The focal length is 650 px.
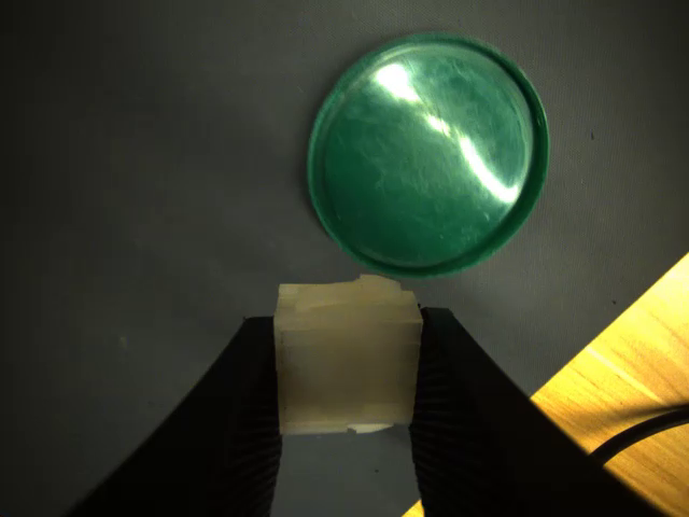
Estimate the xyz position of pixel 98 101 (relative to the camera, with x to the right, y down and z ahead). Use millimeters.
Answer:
(-82, -52, 220)

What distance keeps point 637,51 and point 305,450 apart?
19.1 centimetres

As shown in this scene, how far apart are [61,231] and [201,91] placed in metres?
0.072

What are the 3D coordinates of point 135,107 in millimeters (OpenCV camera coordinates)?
(-70, -51, 221)

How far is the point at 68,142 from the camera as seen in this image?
0.224 metres

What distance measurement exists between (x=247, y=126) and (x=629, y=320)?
16.6 centimetres

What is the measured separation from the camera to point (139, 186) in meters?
0.230

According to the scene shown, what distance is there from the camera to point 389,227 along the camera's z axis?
235mm

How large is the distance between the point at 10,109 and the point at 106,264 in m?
0.060

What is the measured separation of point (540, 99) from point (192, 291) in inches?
5.52

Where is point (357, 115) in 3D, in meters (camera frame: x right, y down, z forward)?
(0.004, -0.048, 0.220)

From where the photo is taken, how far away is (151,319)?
248 mm

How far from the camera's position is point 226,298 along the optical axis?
0.806 feet

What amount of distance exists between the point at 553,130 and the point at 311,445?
0.501 ft

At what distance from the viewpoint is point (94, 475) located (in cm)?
27.5

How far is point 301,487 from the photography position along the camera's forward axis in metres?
0.274

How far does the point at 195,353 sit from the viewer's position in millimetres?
255

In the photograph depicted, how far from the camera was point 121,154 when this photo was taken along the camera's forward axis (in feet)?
0.741
